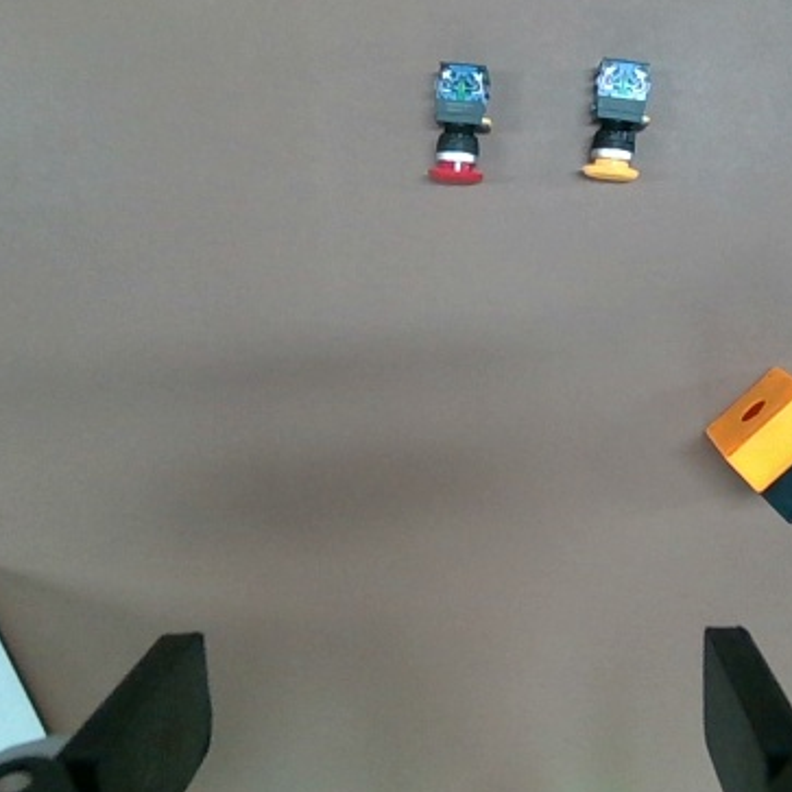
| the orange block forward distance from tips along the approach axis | 15.3 inches. |
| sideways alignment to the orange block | 7.4 inches to the right. |
